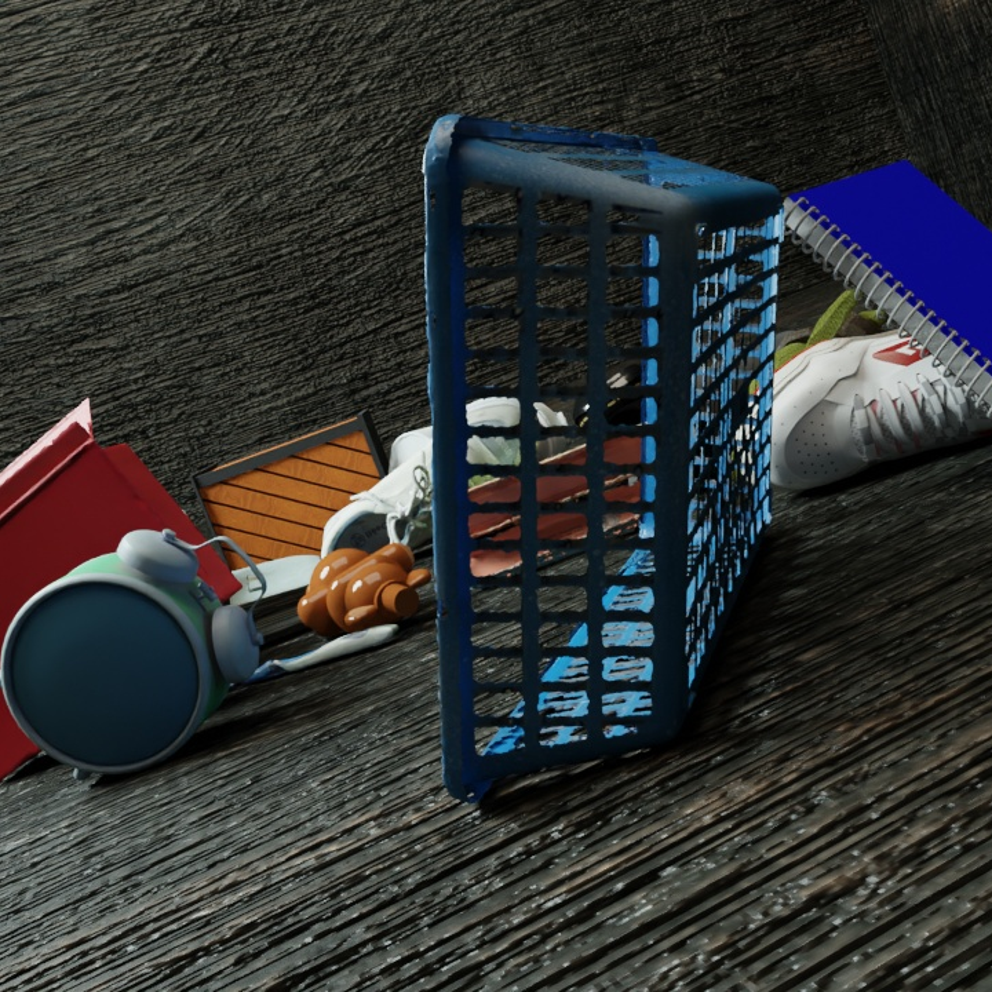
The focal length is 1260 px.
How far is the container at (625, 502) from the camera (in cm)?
60.0
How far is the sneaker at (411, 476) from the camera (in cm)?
113.7
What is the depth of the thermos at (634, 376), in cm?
105.9
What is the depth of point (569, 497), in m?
0.902
